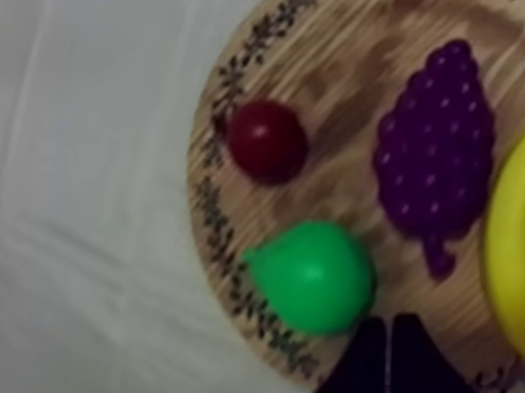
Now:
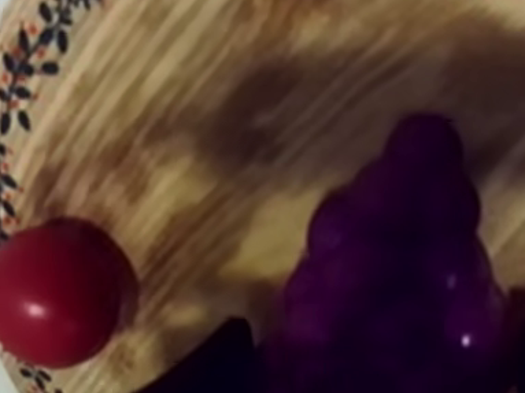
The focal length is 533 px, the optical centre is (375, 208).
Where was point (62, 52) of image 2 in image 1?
[289, 26]
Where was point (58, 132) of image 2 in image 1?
[279, 65]
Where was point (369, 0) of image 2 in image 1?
[434, 4]
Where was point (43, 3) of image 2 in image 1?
[281, 3]
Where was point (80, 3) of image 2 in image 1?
[303, 4]
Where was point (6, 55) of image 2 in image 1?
[254, 26]
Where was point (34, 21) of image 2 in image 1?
[275, 11]
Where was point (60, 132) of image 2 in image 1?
[280, 65]
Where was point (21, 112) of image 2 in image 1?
[258, 55]
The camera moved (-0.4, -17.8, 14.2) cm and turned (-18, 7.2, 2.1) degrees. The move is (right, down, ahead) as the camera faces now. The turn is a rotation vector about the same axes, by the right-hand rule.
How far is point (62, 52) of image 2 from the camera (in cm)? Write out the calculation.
In image 1: (289, 26)
Lens distortion: too large to triangulate
Depth by eye ~ 15.0 cm
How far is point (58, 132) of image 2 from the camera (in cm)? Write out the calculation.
In image 1: (279, 65)
Lens distortion: too large to triangulate
Depth by eye ~ 16.1 cm
